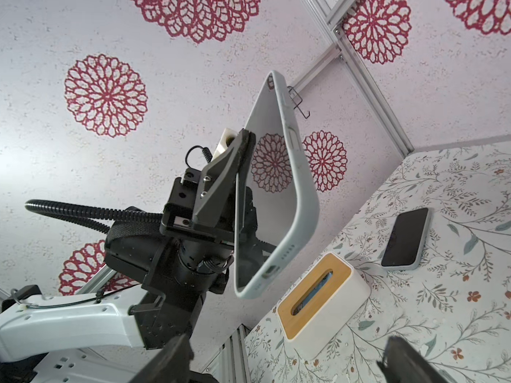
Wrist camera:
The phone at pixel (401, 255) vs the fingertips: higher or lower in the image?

Higher

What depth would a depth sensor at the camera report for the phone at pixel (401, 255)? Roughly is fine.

Approx. 47 cm

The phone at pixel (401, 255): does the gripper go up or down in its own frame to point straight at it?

Down

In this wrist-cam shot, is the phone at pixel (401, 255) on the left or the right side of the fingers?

Right

